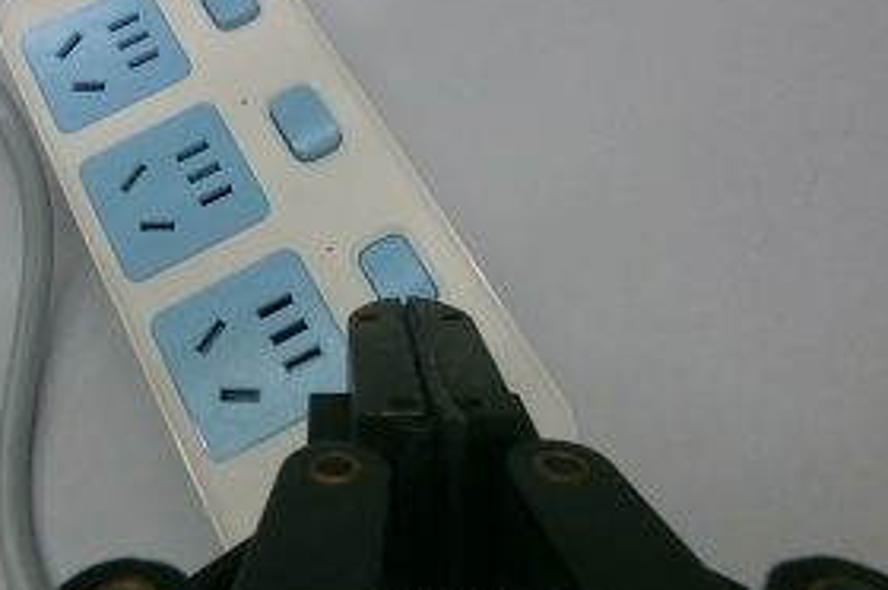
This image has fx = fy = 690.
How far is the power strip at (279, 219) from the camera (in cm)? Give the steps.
Actual span ≈ 7.0 cm
Opposite edges: (113, 297), (407, 161)
Span in the image = sqrt((407 - 113)^2 + (297 - 161)^2) = 324 px
Depth = focal length * actual span / span in the image = 690 * 7.0 / 324 = 14.9 cm
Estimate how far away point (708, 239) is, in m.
0.172
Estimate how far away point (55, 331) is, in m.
0.174
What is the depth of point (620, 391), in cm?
16.1
